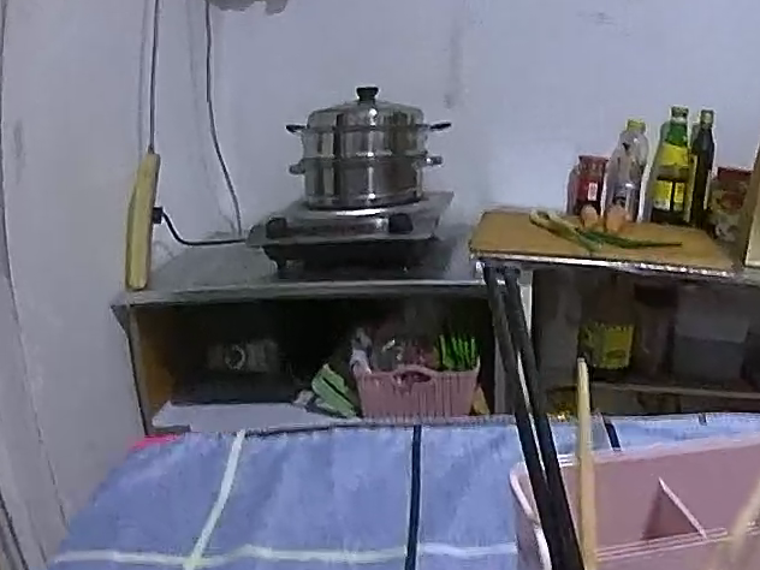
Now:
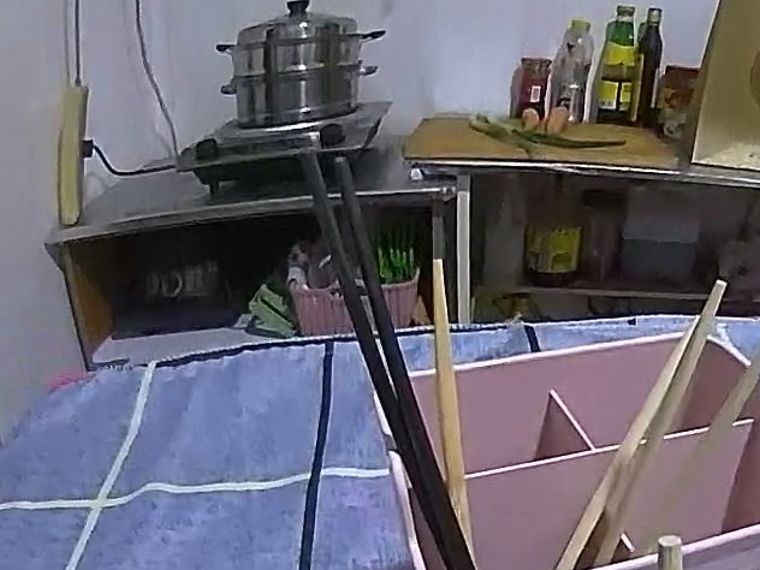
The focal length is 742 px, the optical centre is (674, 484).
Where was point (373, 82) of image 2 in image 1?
[438, 173]
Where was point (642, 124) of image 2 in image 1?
[695, 224]
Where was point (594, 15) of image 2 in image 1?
[648, 115]
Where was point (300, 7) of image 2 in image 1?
[369, 94]
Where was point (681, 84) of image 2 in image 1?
[732, 186]
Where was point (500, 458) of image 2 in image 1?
[616, 537]
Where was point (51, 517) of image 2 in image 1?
out of view
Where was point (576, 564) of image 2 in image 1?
out of view
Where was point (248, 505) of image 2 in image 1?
out of view
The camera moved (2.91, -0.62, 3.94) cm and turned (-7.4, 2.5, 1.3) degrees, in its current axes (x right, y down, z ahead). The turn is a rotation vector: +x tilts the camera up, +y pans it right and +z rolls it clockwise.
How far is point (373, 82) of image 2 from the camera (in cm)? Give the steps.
Same point in image 1: (438, 173)
Lens distortion: too large to triangulate
Estimated depth ≈ 128.0 cm
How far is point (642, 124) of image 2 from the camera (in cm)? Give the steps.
Same point in image 1: (695, 224)
Lens distortion: too large to triangulate
Estimated depth ≈ 139.1 cm
